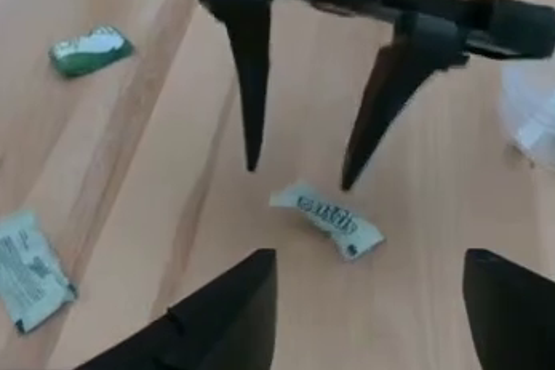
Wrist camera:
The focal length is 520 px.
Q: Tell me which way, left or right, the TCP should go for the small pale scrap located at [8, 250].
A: Left
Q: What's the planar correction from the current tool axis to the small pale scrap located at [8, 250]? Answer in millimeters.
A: Left by 161 mm, then down by 63 mm
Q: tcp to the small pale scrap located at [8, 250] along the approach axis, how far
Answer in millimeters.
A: Approx. 125 mm
